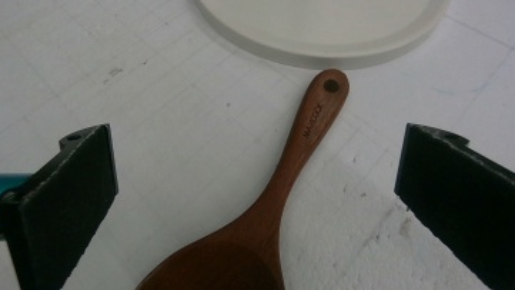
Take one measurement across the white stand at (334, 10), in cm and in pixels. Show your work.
Physical span ≈ 17.6 cm
Edge pixels: (201, 10), (444, 10)
Span in pixels = 444 - 201 = 243 px
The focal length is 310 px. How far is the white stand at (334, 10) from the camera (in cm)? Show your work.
Distance from the camera = focal length × physical span / span in pixels = 310 × 17.6 / 243 = 22.5 cm
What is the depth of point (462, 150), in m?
0.07
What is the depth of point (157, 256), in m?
0.15
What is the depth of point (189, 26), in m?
0.23
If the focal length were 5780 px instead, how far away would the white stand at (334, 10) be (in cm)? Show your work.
Distance from the camera = focal length × physical span / span in pixels = 5780 × 17.6 / 243 = 418.6 cm
